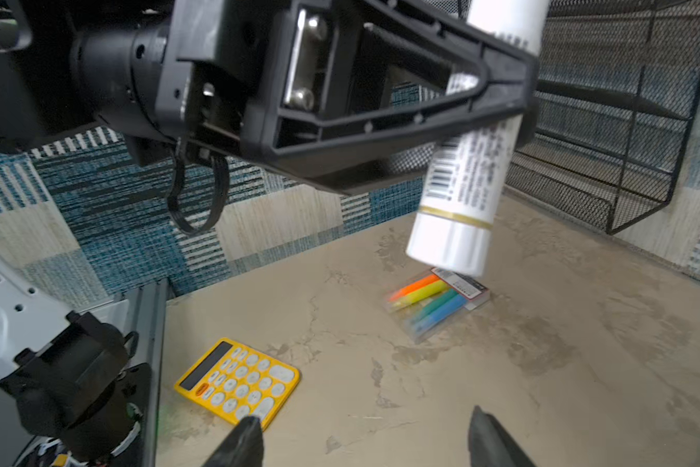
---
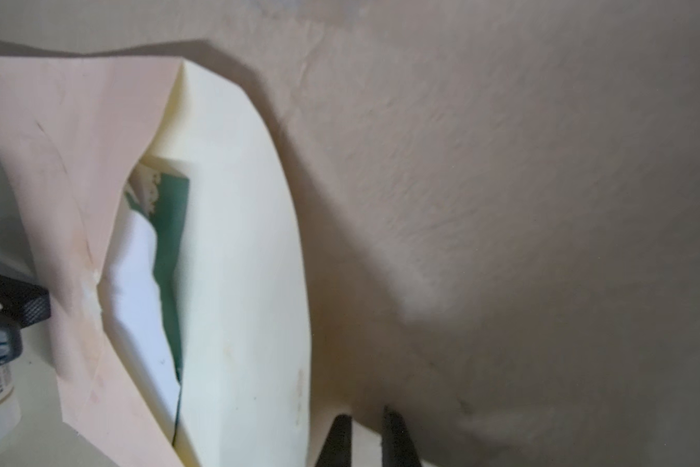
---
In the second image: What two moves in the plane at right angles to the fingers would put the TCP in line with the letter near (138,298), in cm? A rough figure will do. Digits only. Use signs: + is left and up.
(8, 1)
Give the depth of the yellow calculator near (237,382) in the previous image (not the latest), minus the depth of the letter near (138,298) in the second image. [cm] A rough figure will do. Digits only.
31
